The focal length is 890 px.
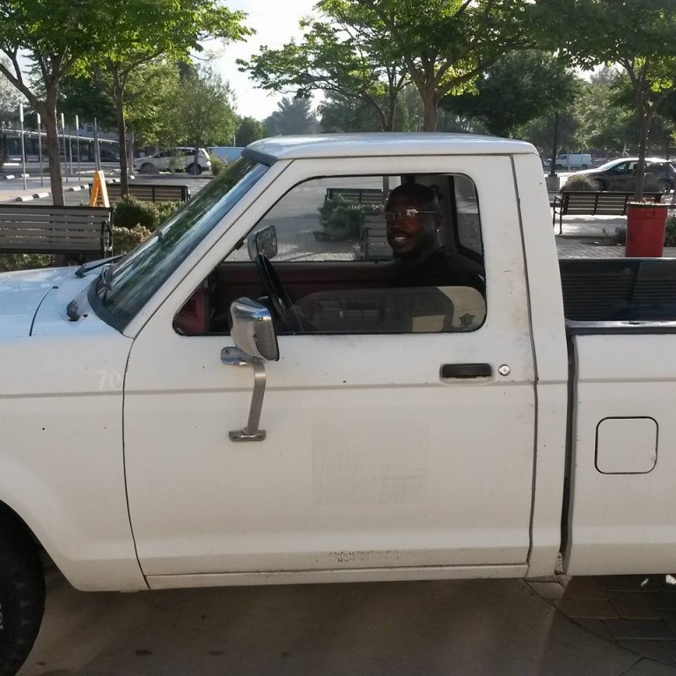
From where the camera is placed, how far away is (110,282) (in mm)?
3457

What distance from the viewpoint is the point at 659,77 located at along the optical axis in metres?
19.2

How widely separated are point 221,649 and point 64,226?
832 cm

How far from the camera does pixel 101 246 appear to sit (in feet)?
35.3

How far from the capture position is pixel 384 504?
9.91 ft

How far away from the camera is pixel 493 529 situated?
3084mm

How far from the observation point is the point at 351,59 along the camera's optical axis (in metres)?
19.0

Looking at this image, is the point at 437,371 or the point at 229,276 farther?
the point at 229,276

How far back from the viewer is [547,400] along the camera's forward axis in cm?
297

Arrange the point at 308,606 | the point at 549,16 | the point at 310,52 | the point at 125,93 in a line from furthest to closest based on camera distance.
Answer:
the point at 125,93, the point at 310,52, the point at 549,16, the point at 308,606

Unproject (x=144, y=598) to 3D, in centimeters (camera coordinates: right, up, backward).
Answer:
(-86, -116, -397)

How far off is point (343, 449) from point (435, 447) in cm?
31

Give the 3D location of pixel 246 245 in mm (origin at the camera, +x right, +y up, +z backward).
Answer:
(-355, 358, -3449)

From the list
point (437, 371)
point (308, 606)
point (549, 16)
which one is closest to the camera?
point (437, 371)

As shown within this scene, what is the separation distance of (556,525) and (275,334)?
118 cm

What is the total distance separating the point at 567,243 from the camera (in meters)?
17.7

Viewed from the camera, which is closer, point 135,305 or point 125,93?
point 135,305

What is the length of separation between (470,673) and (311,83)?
18.6 m

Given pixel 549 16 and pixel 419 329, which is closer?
pixel 419 329

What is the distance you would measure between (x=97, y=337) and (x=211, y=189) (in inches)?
35.6

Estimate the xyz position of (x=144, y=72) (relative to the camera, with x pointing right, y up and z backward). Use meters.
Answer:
(-6.47, 8.88, -29.95)

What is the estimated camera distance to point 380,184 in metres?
3.21

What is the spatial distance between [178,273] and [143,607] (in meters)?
1.71
